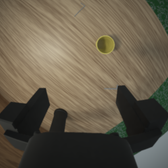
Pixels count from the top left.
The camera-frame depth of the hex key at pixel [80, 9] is 35 cm.
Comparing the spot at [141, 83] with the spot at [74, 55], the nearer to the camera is the spot at [74, 55].
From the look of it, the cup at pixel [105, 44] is 43 cm from the camera.
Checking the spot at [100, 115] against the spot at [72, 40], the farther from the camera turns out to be the spot at [100, 115].
